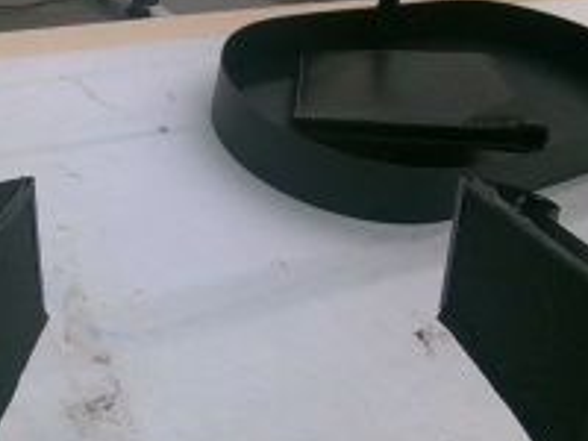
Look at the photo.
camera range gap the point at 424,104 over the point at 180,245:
75 millimeters
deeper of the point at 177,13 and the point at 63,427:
the point at 177,13
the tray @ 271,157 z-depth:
285 millimeters
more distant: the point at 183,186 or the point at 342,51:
the point at 342,51
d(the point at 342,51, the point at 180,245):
189 millimeters
